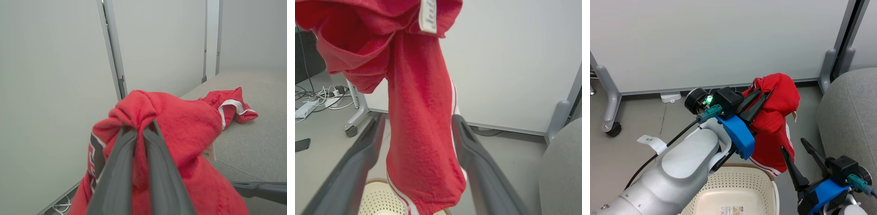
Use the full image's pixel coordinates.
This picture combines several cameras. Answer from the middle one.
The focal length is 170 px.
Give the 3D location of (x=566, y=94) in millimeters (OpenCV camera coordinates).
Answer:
(470, -48, 654)

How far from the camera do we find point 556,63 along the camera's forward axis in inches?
23.94

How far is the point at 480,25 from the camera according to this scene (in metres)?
0.603

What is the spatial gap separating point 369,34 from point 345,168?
0.225 feet

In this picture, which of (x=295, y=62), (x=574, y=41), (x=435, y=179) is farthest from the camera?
(x=295, y=62)

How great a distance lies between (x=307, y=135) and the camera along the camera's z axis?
0.876m

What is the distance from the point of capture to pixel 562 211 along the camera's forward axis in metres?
0.338

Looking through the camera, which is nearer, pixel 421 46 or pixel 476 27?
pixel 421 46

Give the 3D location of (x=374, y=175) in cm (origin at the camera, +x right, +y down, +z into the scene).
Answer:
(-26.1, 27.7, 64.9)

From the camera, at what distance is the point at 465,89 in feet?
2.445

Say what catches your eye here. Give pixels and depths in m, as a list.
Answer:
- power strip (304,107): 1.105 m
- hanging cloth (421,124): 0.132 m
- cream perforated basket (379,199): 0.500 m

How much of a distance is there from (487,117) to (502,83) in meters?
0.175

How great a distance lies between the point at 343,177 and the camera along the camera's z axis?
0.060 metres

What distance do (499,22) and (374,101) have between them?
71.4 cm

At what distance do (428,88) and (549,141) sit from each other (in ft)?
2.572

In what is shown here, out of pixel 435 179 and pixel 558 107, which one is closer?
pixel 435 179

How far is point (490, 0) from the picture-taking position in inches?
21.92

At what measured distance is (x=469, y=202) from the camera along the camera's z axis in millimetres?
572
